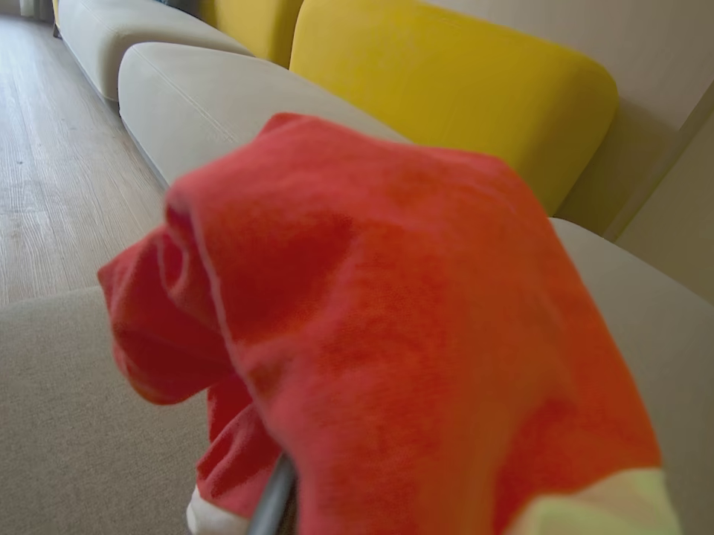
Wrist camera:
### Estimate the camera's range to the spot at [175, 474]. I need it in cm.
Roughly 19 cm.

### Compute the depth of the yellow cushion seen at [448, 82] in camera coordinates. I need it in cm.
Looks like 91 cm.

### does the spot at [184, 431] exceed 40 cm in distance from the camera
No.

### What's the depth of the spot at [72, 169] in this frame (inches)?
About 42 in from the camera.

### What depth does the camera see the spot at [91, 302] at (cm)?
It's 28 cm away.

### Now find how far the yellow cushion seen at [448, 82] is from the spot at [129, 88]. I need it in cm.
~90 cm

